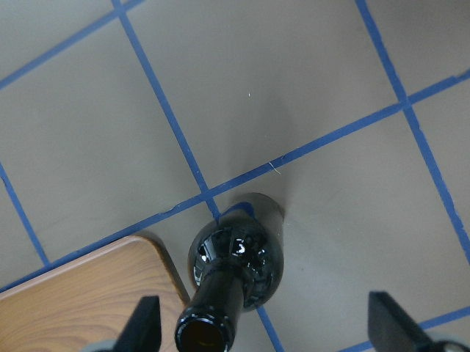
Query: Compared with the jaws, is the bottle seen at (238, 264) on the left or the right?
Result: left
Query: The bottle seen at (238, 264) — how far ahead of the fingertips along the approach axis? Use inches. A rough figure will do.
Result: roughly 3 inches
